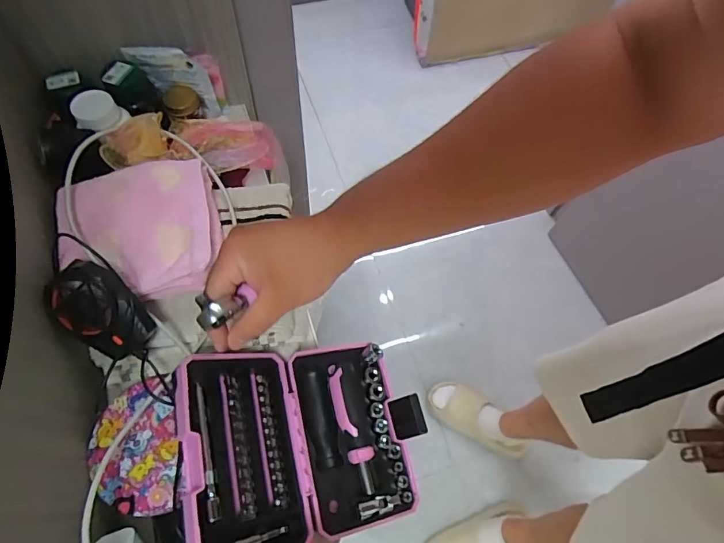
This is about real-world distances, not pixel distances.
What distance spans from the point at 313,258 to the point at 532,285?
3.608 ft

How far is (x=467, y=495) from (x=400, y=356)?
1.208 feet

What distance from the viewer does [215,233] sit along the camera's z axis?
1.290ft

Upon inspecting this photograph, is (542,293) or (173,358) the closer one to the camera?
(173,358)

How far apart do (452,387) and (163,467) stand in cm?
89.6

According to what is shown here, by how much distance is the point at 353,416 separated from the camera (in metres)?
0.387

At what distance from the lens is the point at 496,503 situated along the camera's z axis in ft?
3.531

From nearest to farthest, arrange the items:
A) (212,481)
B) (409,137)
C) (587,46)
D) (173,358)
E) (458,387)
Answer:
(587,46) → (212,481) → (173,358) → (458,387) → (409,137)

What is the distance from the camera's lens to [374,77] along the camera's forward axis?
1.619 metres

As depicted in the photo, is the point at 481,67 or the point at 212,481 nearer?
the point at 212,481

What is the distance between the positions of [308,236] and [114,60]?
13.00 inches

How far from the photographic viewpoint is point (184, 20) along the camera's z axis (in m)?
0.470

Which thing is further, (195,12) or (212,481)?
(195,12)

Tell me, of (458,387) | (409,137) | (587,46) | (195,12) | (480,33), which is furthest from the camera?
(480,33)

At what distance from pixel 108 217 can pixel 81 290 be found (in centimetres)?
7.7

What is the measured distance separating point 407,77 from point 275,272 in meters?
1.552

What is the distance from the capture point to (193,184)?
392 mm

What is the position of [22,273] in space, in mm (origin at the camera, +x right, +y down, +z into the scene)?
(-268, 2, 348)

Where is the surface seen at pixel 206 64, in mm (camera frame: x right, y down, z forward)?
(-177, -237, 503)

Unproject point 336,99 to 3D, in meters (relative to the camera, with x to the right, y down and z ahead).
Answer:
(-0.089, -0.599, 1.539)

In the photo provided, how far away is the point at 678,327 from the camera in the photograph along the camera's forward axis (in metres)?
0.476

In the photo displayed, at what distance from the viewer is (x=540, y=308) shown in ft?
4.189

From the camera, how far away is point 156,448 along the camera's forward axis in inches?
13.55
